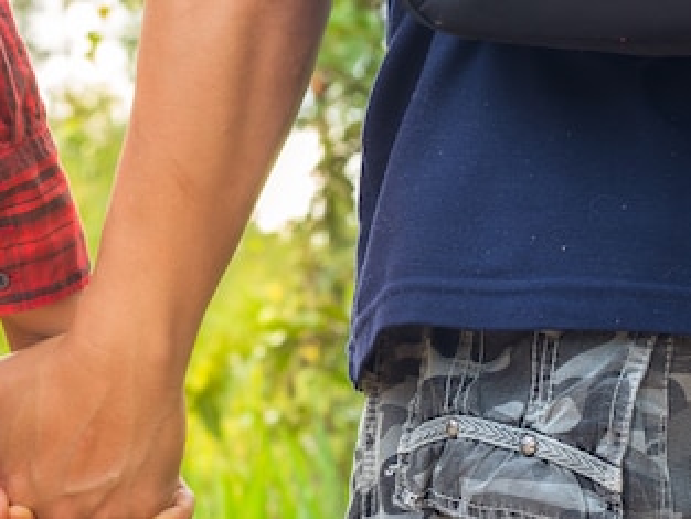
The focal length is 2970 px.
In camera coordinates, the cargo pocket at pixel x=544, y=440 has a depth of 122 cm.
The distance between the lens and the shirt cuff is 149 cm.
